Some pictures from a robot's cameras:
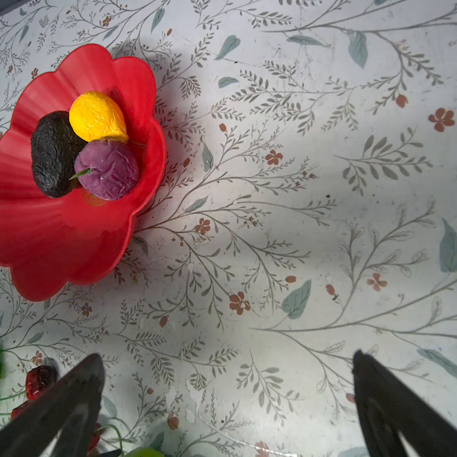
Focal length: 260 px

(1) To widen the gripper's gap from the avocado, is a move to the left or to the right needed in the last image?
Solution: right
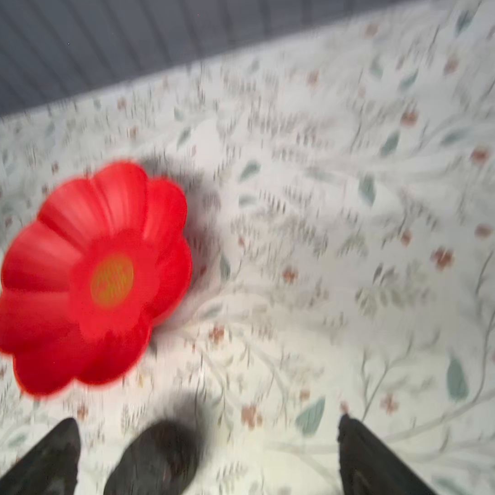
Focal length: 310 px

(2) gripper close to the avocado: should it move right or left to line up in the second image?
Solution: left
